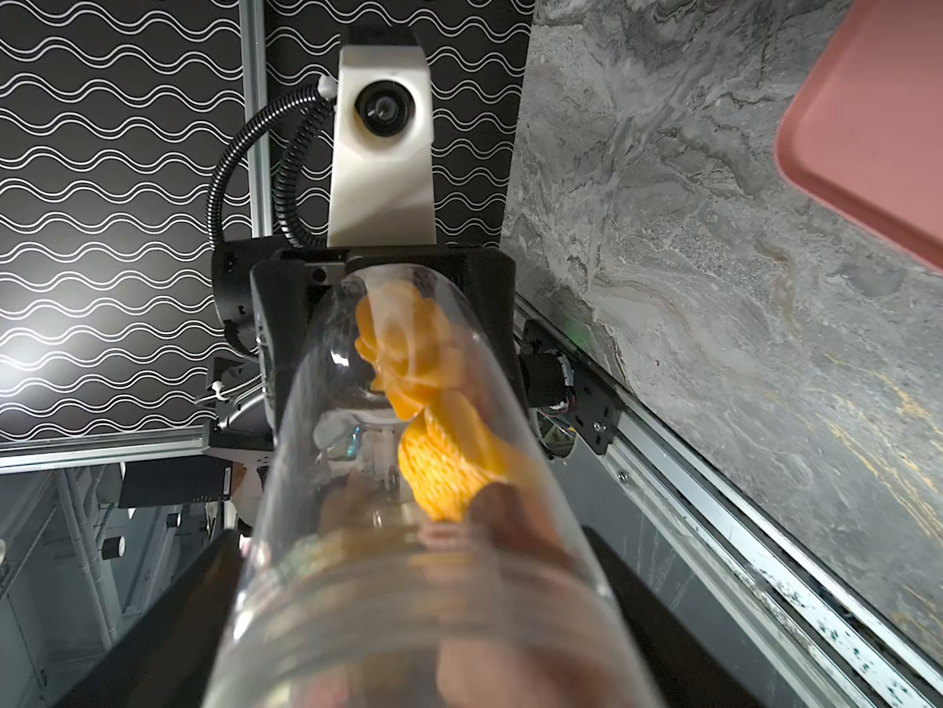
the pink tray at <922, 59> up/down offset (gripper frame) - Up 9 cm.
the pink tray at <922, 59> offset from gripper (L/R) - Right 28 cm.
